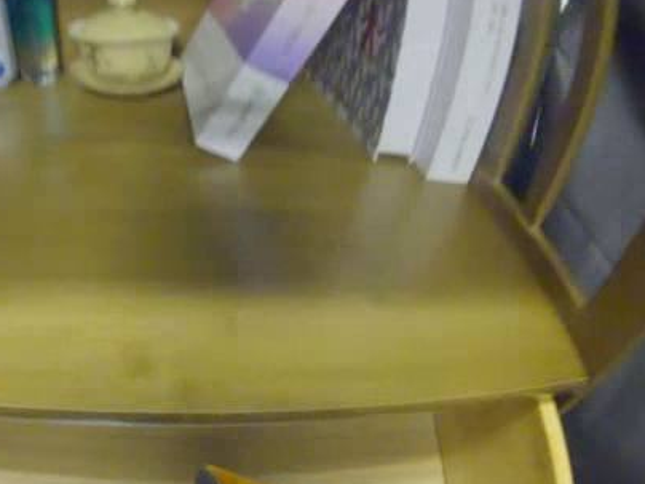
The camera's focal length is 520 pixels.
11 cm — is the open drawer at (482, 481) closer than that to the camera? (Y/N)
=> N
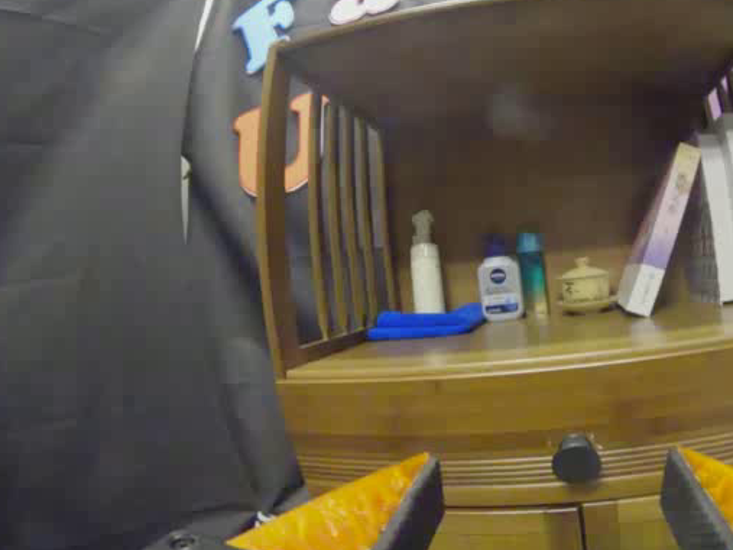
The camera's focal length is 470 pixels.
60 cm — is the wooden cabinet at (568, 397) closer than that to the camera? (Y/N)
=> Y
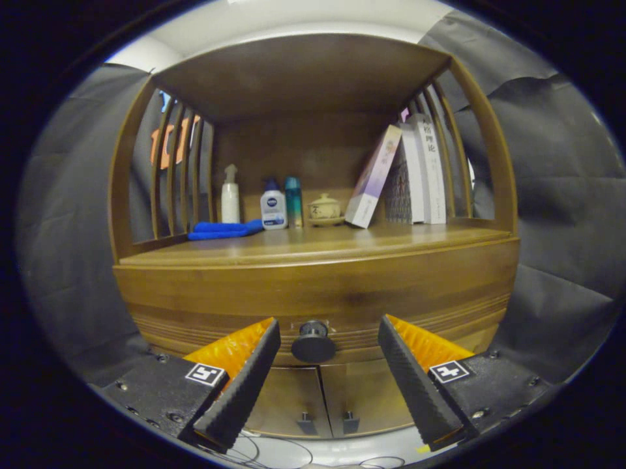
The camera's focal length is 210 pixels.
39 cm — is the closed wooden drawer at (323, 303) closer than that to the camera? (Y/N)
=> Y
